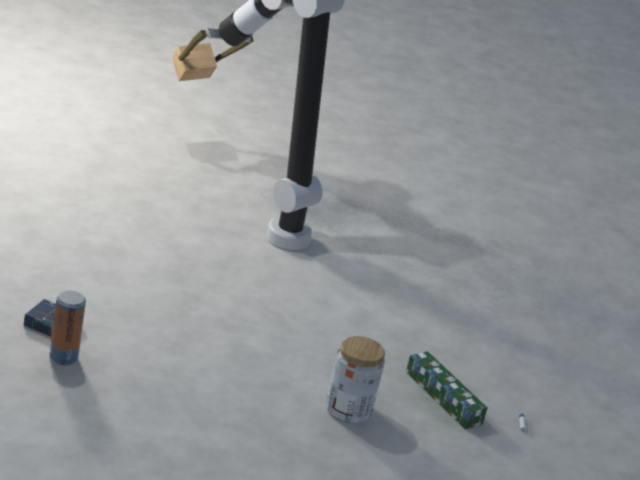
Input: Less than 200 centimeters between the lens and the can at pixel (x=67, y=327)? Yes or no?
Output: No
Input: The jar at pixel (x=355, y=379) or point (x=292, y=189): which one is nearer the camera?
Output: The jar at pixel (x=355, y=379)
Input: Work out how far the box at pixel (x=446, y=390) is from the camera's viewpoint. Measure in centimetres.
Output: 299 centimeters
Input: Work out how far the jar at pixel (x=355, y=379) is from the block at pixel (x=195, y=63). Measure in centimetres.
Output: 98 centimeters
